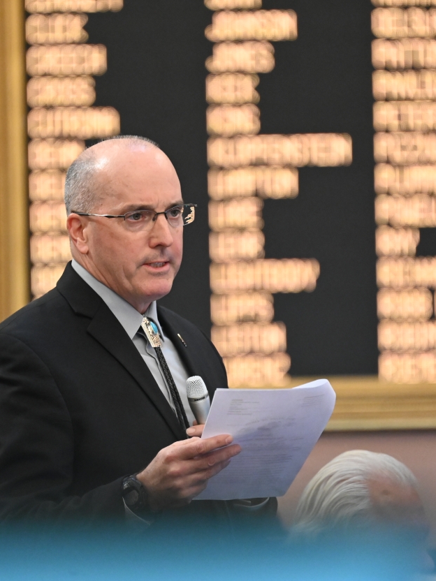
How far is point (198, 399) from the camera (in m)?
6.346
